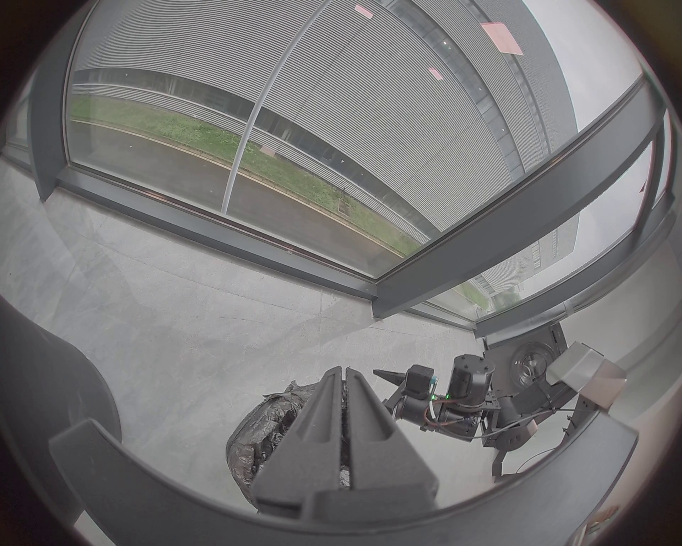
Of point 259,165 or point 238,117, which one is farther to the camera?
point 259,165

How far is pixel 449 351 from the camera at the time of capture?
1085 mm

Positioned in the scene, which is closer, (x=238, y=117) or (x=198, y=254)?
(x=238, y=117)

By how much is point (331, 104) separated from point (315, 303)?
56.3 cm

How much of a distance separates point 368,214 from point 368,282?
0.336 m

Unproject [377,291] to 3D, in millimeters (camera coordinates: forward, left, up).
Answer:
(800, -155, -77)

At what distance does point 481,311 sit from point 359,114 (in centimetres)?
170.3

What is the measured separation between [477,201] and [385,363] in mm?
685

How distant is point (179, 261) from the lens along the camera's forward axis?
1.334 ft

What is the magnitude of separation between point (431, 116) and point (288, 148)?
32.8cm

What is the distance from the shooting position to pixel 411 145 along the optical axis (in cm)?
36.1

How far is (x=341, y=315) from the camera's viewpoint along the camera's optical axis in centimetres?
67.5

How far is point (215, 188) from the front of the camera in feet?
1.368

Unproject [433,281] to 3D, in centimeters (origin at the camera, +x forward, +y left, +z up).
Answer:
(59.2, -31.4, -2.6)

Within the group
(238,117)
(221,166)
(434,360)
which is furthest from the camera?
(434,360)

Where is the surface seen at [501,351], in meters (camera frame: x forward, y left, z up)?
(1.391, -1.589, -0.764)

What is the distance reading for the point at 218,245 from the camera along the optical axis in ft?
1.576

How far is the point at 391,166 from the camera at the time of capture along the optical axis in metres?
0.410

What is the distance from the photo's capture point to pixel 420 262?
658mm

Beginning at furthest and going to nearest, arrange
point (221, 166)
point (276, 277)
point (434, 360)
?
1. point (434, 360)
2. point (276, 277)
3. point (221, 166)

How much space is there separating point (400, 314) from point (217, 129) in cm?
100.0

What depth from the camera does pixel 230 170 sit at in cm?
38.5

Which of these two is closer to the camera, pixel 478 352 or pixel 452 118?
pixel 452 118
